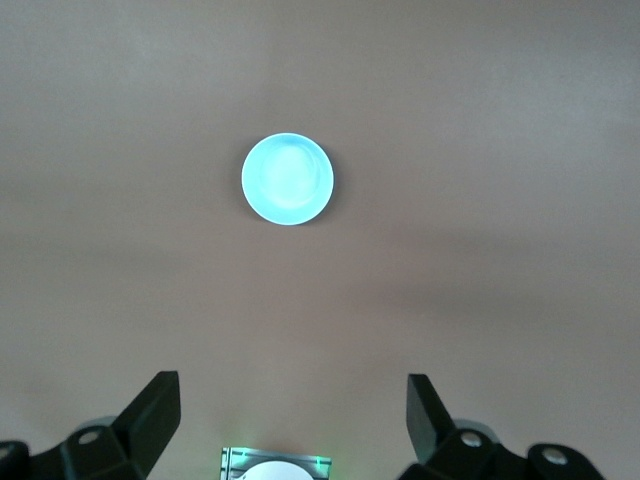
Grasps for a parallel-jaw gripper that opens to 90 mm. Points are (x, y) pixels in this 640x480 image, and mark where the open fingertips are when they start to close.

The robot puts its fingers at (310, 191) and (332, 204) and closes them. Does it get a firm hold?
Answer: Yes

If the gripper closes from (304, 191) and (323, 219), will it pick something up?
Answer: Yes

